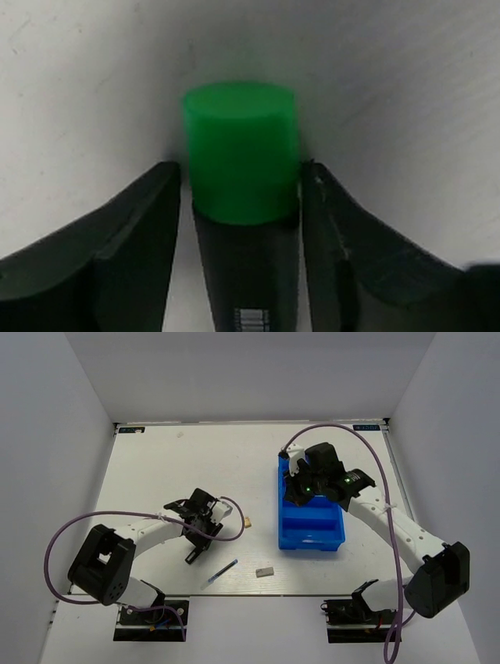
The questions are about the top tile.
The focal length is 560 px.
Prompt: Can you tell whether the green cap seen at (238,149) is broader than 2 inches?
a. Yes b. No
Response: b.

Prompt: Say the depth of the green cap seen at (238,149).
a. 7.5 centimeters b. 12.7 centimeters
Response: b.

